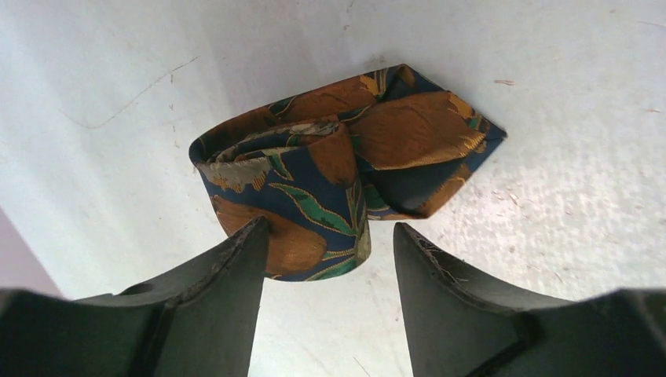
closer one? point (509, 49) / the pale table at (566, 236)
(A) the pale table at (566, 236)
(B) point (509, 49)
B
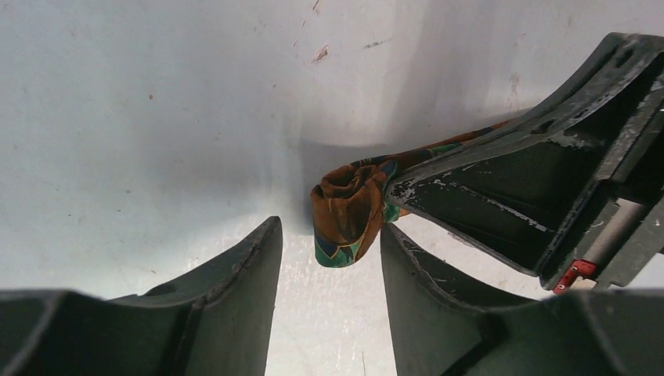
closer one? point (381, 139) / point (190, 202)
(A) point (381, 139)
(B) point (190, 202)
B
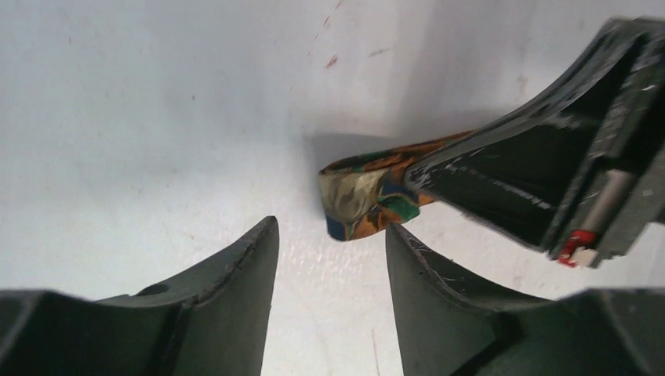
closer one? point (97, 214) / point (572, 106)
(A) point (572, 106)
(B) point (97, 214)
A
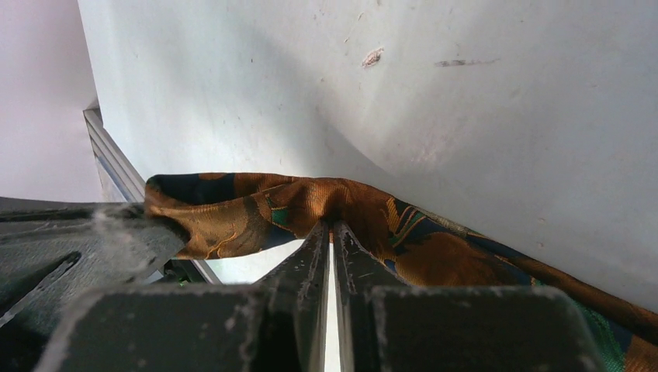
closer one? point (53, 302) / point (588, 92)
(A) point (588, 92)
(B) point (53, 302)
A
